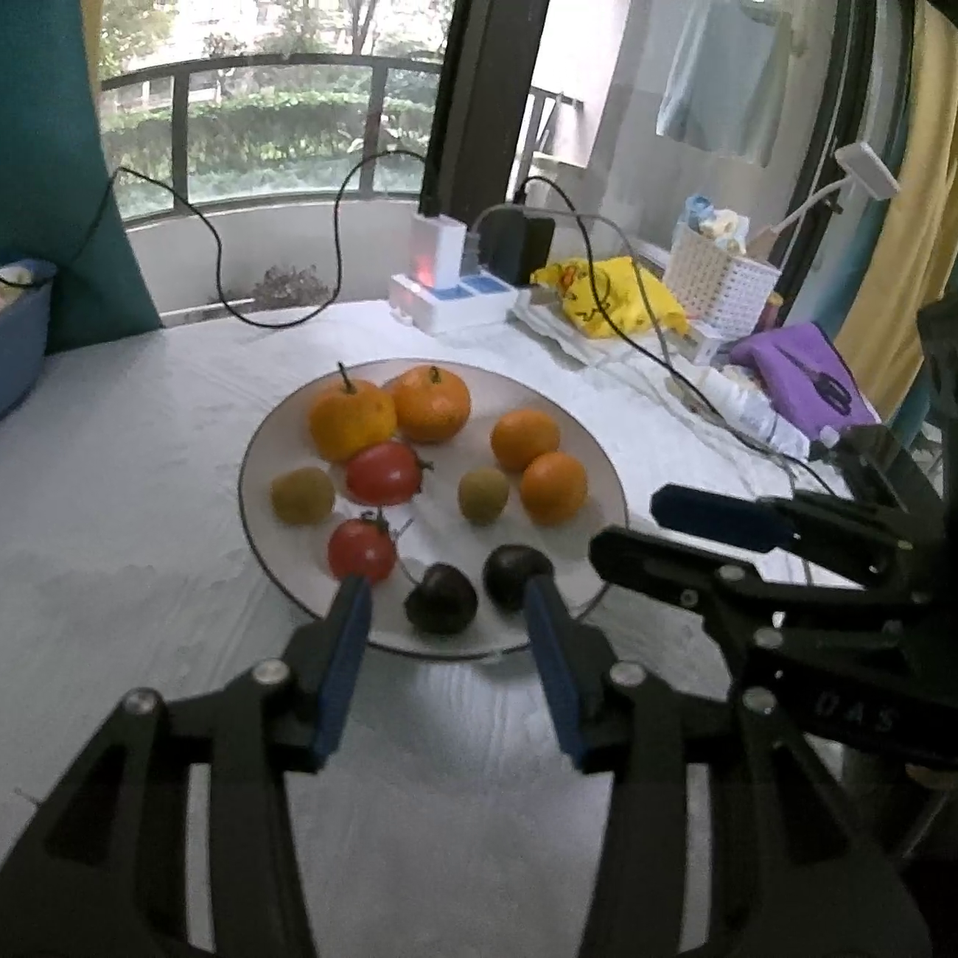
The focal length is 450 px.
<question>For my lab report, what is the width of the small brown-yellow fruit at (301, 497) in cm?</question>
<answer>A gripper closing on the small brown-yellow fruit at (301, 497) needs an opening of about 3 centimetres.</answer>
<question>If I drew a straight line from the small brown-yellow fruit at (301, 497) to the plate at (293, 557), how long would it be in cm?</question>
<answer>Taking depth into account, the small brown-yellow fruit at (301, 497) and the plate at (293, 557) are 3 centimetres apart.</answer>
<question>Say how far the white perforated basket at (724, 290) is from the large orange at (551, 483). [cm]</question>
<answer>The direct distance between the white perforated basket at (724, 290) and the large orange at (551, 483) works out to 34 centimetres.</answer>
